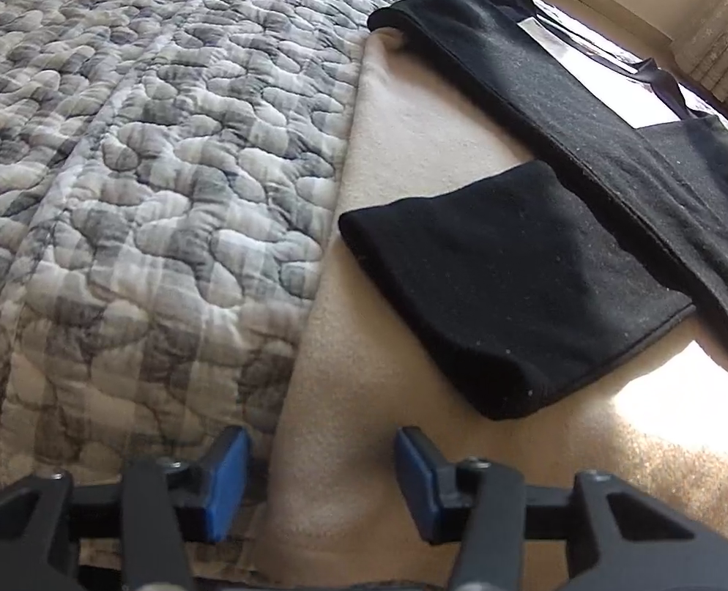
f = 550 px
**Question:** Report the depth value at the beige blanket at (400,365).
**Answer:** approximately 164 mm

**Question:** How far off is the grey checked quilt at (49,145) from whoever took this picture?
**Answer:** approximately 183 mm

**Question:** Report the depth value at the black shirt at (606,175).
**Answer:** approximately 272 mm

**Question:** closest to cam between the spot at pixel (421,297) and the spot at pixel (302,544)?
**Answer:** the spot at pixel (302,544)

